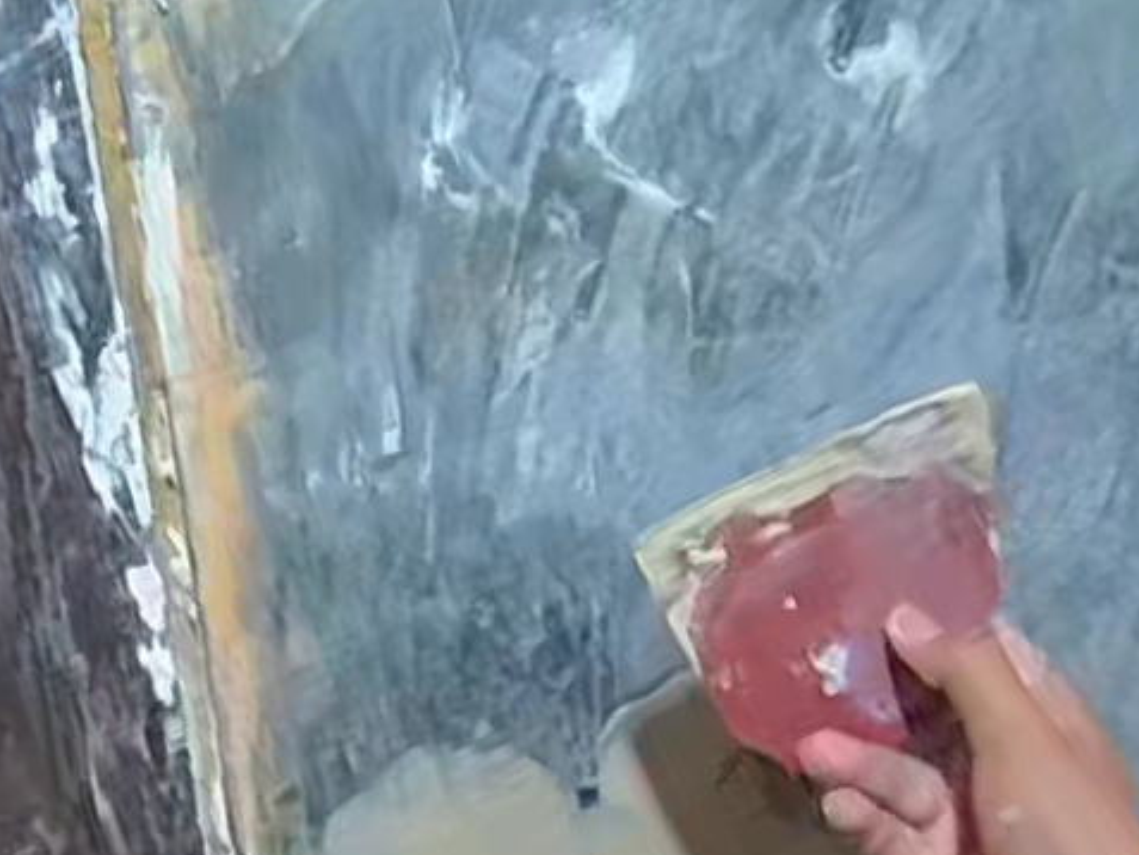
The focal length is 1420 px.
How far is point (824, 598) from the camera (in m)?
0.436
